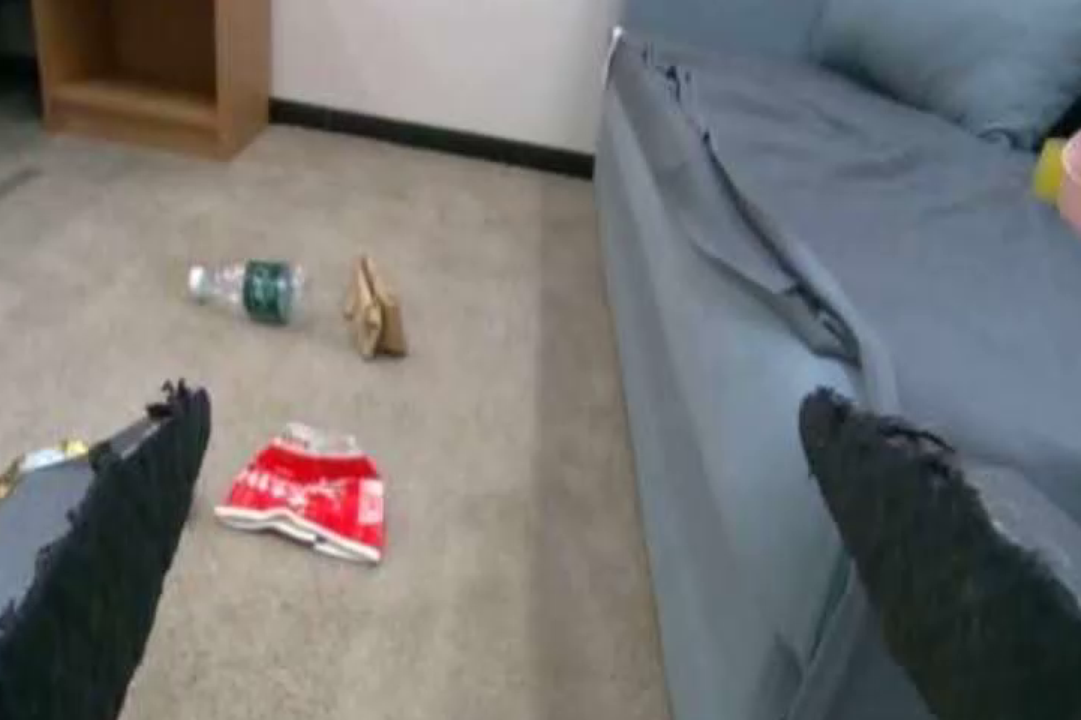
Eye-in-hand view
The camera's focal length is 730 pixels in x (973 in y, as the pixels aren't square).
Q1. How much length does the red-and-white wrapper have (millimeters)? Answer in JSON.
A1. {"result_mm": 150}

Q2. Looking at this photo, is the green label or the red-and-white wrapper farther from where the picture was taken? Answer in JSON.
A2. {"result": "green label"}

